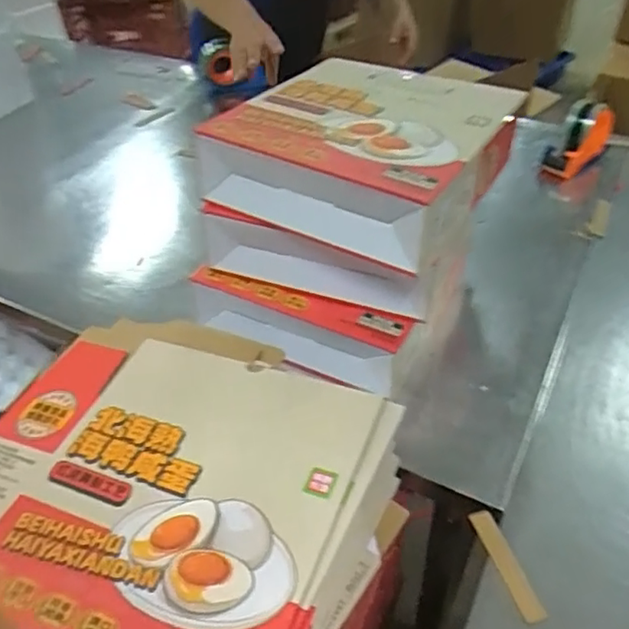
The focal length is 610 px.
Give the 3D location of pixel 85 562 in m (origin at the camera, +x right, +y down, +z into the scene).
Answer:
(-0.186, 0.201, 0.492)

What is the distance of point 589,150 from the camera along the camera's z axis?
1095mm

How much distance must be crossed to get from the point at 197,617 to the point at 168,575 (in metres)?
0.043

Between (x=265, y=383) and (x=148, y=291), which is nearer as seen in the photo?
(x=265, y=383)

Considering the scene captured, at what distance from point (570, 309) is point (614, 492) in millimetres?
270

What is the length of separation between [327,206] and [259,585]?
367mm

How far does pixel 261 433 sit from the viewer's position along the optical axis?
0.573 meters

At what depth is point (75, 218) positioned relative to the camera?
1.113m

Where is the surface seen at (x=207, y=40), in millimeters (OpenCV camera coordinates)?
(-249, -640, 1415)

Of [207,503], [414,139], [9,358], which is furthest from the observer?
[9,358]

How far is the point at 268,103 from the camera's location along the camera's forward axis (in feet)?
2.344

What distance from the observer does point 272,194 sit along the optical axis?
2.167 ft

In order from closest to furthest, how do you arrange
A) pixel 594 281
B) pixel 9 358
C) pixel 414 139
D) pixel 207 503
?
1. pixel 207 503
2. pixel 414 139
3. pixel 594 281
4. pixel 9 358

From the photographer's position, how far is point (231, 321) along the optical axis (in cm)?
77.7

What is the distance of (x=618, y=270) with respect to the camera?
888 millimetres

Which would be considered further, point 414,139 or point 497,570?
point 414,139

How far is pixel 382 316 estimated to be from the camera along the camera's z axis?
0.694 m

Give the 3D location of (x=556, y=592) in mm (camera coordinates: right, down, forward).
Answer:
(219, 252, 549)

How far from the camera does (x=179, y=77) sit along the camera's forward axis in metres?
1.573

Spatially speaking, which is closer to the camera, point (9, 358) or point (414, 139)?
point (414, 139)

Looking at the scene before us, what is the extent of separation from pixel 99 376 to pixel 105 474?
0.432 ft

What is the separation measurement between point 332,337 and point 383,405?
168 mm

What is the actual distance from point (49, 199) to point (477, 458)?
0.948m
